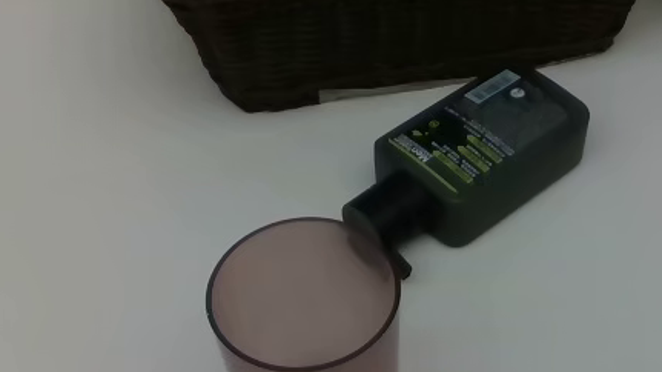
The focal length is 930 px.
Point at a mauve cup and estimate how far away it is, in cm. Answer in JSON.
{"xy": [304, 292], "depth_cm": 37.5}
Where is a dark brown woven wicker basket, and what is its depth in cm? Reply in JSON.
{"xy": [298, 6], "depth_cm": 46.7}
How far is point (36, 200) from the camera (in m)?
0.490
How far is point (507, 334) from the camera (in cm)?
44.0
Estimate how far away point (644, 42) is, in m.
0.577
